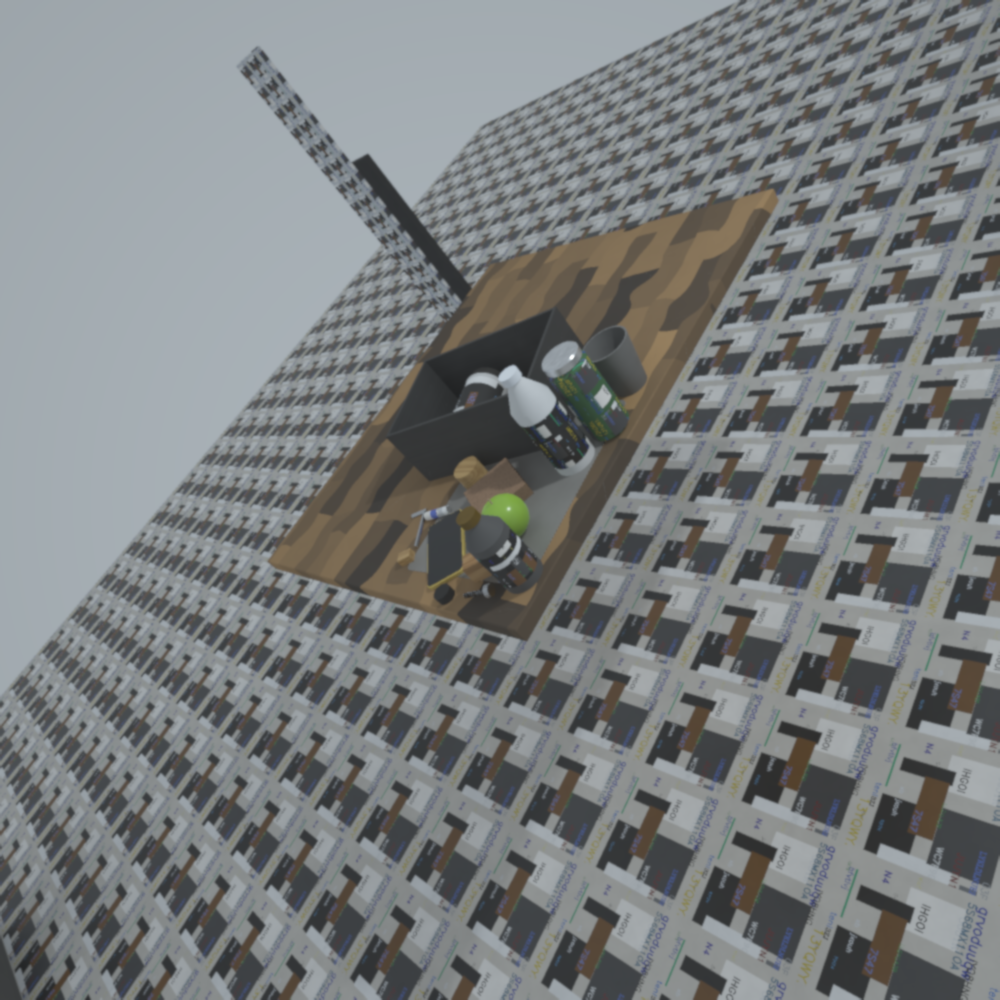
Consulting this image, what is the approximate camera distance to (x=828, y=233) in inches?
106.07

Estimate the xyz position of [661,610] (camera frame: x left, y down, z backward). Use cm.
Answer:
(-42.8, 29.3, -205.0)

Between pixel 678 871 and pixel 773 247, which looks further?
pixel 773 247

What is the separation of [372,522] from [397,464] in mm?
147

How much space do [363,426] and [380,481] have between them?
259.1cm

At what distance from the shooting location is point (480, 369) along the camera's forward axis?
137.1cm

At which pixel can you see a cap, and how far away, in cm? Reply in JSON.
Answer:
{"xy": [444, 594], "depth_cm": 111.9}

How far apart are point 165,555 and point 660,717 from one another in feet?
11.746

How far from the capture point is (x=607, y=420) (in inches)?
43.99

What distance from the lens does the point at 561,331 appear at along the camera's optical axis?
125.9cm

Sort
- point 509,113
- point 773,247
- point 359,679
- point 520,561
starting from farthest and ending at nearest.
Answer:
1. point 509,113
2. point 773,247
3. point 359,679
4. point 520,561

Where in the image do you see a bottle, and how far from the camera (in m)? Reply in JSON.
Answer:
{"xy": [500, 550], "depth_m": 0.994}

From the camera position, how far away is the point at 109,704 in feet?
12.097

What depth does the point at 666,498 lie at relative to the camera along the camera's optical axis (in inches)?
91.20

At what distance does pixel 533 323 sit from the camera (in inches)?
50.95

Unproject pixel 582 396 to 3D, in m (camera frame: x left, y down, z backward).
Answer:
(-0.116, -0.146, -1.089)

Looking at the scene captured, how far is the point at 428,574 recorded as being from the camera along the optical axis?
1.186 m

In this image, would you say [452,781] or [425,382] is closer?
[425,382]

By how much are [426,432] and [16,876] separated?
311.2 centimetres
